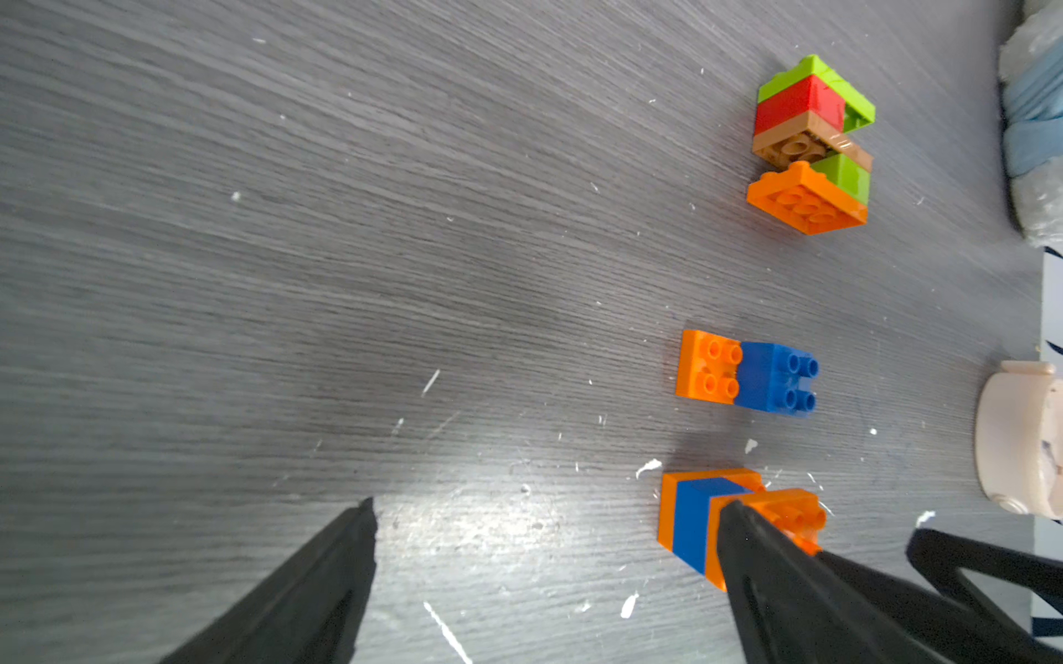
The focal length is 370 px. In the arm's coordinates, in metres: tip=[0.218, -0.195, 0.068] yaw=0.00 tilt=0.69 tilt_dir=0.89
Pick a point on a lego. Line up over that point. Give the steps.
Lego: at (777, 369)
Going straight down, the gripper lands at: (476, 466)
Error right in the picture ≈ 0.140 m
Error up in the picture ≈ 0.031 m
Picture right, in the arm's axes = (cos(yaw), sin(yaw)) = (cos(0.00), sin(0.00)) = (1.000, 0.000)
Picture up, in the arm's axes = (-sin(yaw), cos(yaw)) = (0.000, 1.000)
Move = error right · picture right + error up · picture up = 0.140 · (1.000, 0.000) + 0.031 · (0.000, 1.000) = (0.140, 0.031) m
Goal = tip + move = (0.218, -0.195) + (0.140, 0.031) = (0.358, -0.164) m
Distance to move = √(0.140² + 0.031²) = 0.143 m
Lined up to begin with (within 0.02 m)? 0.143 ≥ 0.02, so no
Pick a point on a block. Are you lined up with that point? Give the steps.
Block: at (710, 356)
Going straight down, the gripper lands at: (476, 466)
Error right in the picture ≈ 0.111 m
Error up in the picture ≈ 0.038 m
Picture right, in the arm's axes = (cos(yaw), sin(yaw)) = (cos(0.00), sin(0.00)) = (1.000, 0.000)
Picture up, in the arm's axes = (-sin(yaw), cos(yaw)) = (0.000, 1.000)
Move = error right · picture right + error up · picture up = 0.111 · (1.000, 0.000) + 0.038 · (0.000, 1.000) = (0.111, 0.038) m
Goal = tip + move = (0.218, -0.195) + (0.111, 0.038) = (0.329, -0.157) m
Distance to move = √(0.111² + 0.038²) = 0.117 m
Lined up (within 0.02 m)? 0.117 ≥ 0.02, so no
